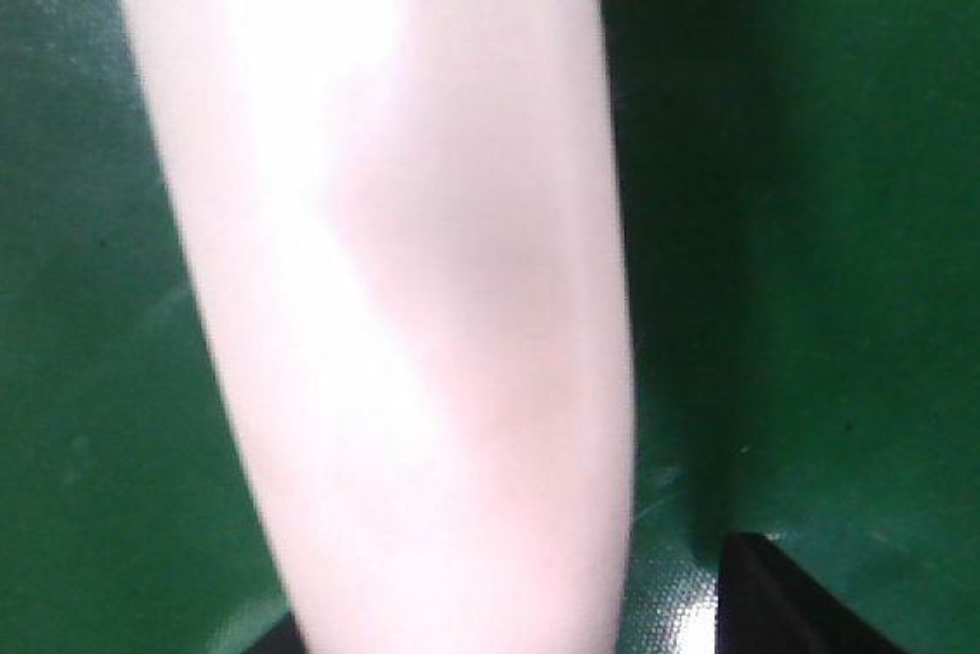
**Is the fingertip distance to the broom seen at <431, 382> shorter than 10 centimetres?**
yes

